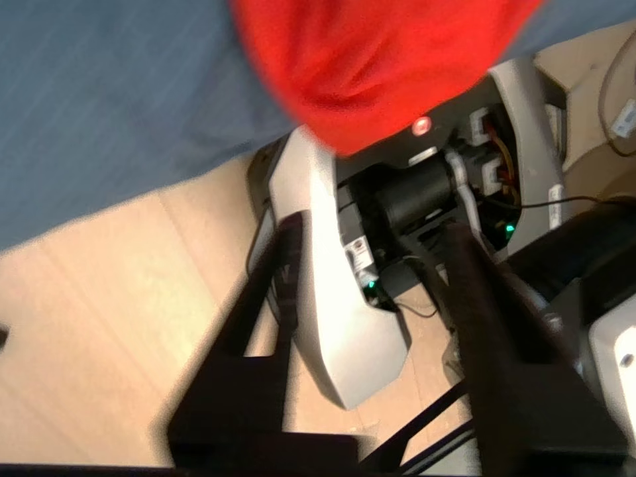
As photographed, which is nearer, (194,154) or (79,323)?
(194,154)

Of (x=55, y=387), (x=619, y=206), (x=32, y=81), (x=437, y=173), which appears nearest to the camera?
(x=32, y=81)

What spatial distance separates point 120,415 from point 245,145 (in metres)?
0.926

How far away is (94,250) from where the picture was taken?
79.7cm

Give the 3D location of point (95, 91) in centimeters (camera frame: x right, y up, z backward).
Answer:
(-7.8, 5.2, -15.8)

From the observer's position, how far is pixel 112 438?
0.966m

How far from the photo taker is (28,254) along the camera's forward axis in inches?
30.00

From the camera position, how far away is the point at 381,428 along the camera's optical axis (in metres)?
1.260

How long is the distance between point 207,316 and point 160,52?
32.16 inches

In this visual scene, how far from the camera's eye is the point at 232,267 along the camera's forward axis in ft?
2.957

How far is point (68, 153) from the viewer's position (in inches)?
6.76

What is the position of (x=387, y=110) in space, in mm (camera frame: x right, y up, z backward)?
(33, 60, -202)

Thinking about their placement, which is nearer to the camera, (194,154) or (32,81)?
(32,81)

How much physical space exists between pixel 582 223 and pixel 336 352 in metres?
0.435

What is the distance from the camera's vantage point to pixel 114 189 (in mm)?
198

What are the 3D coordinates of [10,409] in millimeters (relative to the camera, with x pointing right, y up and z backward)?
(-592, -330, -862)

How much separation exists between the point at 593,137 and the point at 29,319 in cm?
125.3

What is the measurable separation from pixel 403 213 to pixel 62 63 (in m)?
0.563

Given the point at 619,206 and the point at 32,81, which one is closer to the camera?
the point at 32,81

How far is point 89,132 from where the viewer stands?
0.169 m

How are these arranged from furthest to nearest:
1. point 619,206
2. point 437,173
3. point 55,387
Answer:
point 55,387, point 437,173, point 619,206

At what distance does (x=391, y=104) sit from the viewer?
0.656 ft

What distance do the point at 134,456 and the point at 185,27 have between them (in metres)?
1.093
